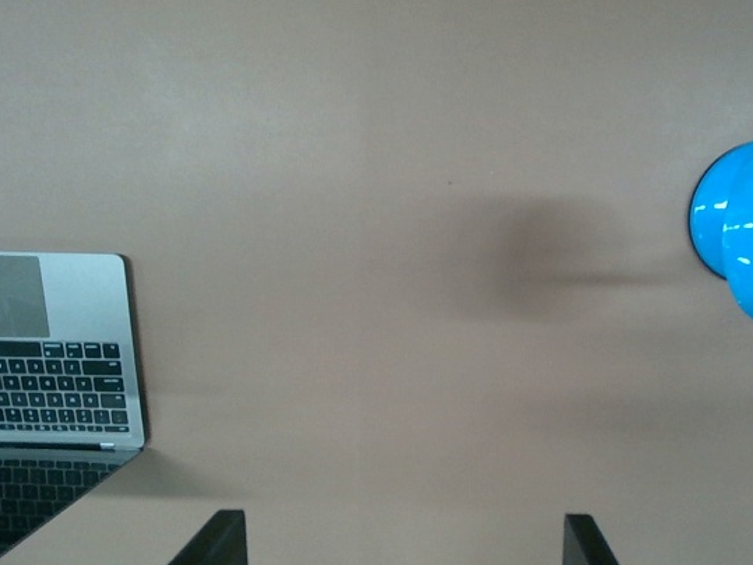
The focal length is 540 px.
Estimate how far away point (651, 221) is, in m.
0.54
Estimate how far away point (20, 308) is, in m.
0.55
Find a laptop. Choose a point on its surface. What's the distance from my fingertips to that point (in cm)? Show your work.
Where the fingertips would meet: at (409, 525), depth ≈ 16.4 cm
Laptop: at (70, 417), depth ≈ 57.8 cm
Forward = object depth − fingertip depth = 57.8 − 16.4 = 41.4 cm
Right of the fingertips ≈ -39.3 cm
Down from the fingertips ≈ 3.7 cm
Total distance = √(forward² + right² + down²) = √(41.4² + (-39.3)² + 3.7²) = 57.2 cm
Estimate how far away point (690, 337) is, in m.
0.57
